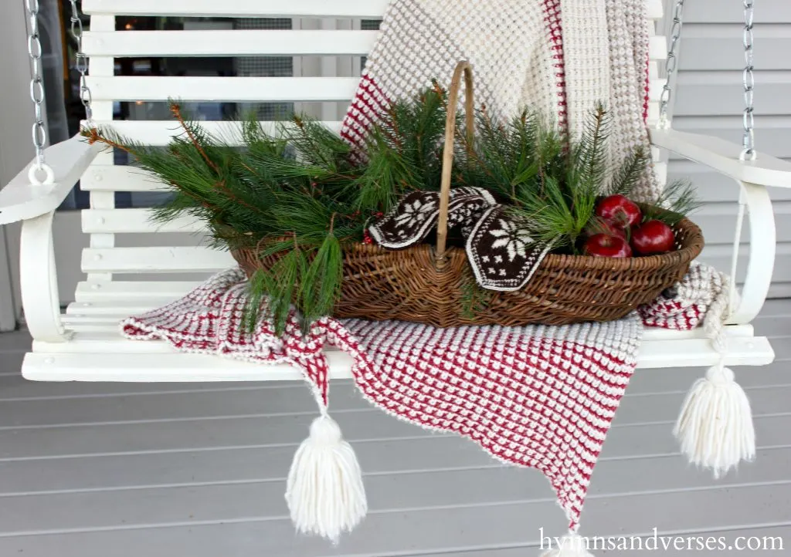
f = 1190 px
Do you know how wide the white tassel near (x=325, y=484) is? around 11 centimetres
how big is the white tassel near (x=325, y=484) lengthwise around 19 centimetres
How long is it, the red apple near (x=606, y=247)? around 7 centimetres
Compute the real length of the wicker basket near (x=449, y=271). around 66 centimetres
Looking at this photo, what's the depth of the red and white knit blanket near (x=454, y=369)? around 175 centimetres
